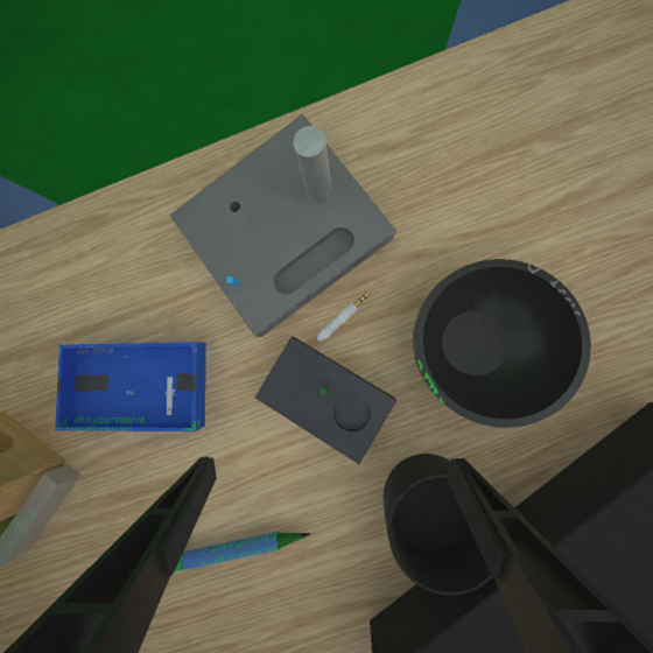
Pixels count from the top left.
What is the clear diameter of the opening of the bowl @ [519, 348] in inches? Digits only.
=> 3.4
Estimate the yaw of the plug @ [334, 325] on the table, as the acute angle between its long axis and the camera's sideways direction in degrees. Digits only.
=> 43
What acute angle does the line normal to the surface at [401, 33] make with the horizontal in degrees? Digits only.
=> 0
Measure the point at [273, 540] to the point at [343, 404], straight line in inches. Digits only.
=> 4.0
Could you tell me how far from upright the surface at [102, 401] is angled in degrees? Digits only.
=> 90
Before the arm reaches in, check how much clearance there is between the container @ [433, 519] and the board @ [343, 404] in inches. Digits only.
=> 0.9
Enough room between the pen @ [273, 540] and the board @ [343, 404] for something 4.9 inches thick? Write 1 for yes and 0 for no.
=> 0
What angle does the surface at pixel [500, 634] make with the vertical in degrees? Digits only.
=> 90
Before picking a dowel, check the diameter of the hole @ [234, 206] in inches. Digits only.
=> 0.3
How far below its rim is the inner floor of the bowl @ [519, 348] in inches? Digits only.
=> 1.4
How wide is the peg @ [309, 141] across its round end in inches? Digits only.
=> 0.7
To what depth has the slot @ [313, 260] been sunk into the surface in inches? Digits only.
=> 0.3
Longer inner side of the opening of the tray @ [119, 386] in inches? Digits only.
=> 3.9
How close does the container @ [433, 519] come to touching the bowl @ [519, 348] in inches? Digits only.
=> 1.2
